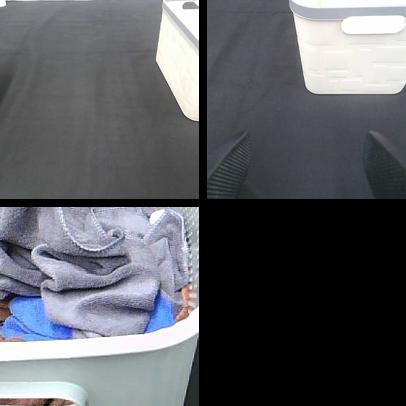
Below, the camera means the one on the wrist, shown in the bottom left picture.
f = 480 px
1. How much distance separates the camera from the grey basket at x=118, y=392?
25 centimeters
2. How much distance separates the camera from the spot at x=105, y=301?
39 centimeters
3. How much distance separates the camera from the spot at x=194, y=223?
42 centimeters
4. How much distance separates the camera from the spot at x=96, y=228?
49 centimeters
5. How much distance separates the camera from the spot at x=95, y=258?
39 centimeters
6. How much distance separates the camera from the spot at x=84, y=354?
21 centimeters
